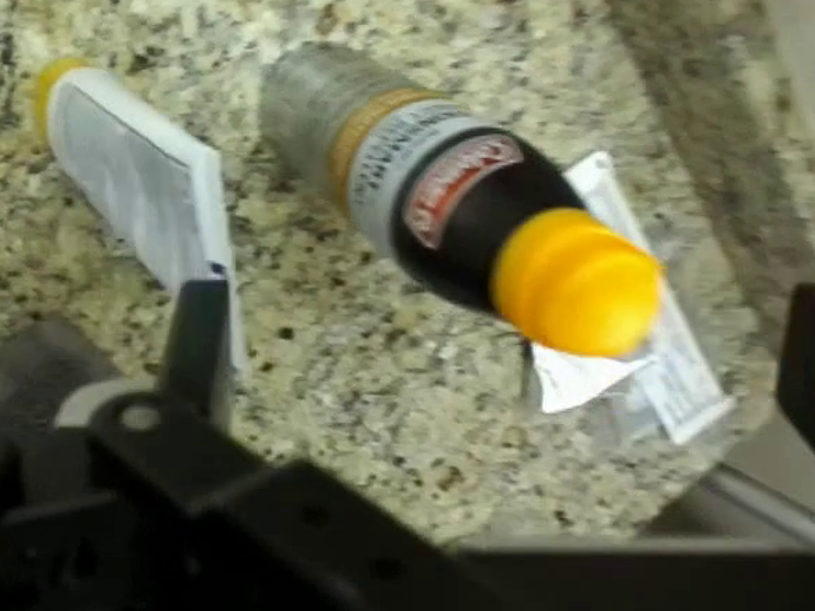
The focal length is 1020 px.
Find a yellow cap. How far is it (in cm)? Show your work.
Position in the image: (574, 279)
Edges: (538, 342), (615, 233)
Size in pixels = √((615 − 538)² + (342 − 233)²) = 133 px
Physical size ≈ 3.2 cm
Depth = focal length × physical size ÷ size in pixels = 1020 × 3.2 ÷ 133 = 24.5 cm
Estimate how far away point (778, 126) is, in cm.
41.1
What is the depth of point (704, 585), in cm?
9.1
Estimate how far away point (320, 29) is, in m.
0.389
